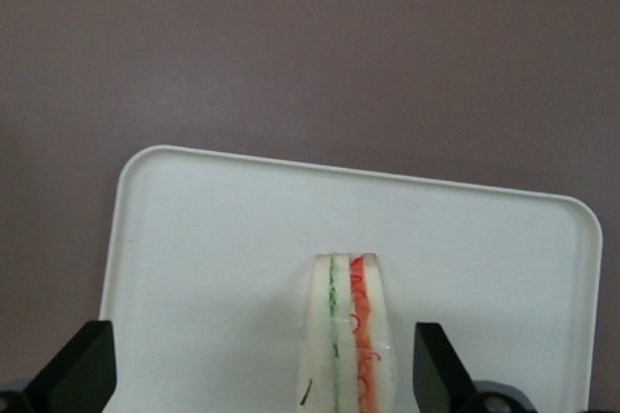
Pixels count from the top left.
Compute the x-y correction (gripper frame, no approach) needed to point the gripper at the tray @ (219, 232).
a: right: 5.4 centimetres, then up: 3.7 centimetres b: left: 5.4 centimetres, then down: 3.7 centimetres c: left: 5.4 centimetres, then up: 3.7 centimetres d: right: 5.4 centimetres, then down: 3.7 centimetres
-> b
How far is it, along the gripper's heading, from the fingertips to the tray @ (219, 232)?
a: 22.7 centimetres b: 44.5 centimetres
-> a
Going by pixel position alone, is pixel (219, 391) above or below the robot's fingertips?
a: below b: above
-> a
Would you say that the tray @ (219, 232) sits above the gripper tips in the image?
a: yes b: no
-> a
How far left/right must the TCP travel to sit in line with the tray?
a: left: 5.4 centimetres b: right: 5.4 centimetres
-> a
